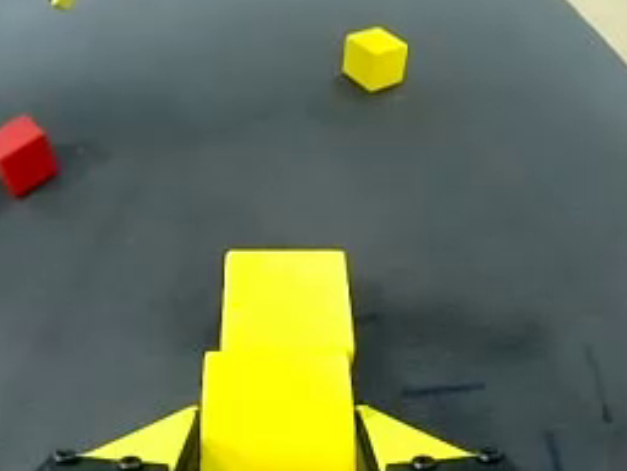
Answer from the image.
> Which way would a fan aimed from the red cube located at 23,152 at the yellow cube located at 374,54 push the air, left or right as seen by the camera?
right
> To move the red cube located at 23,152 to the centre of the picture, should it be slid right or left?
right
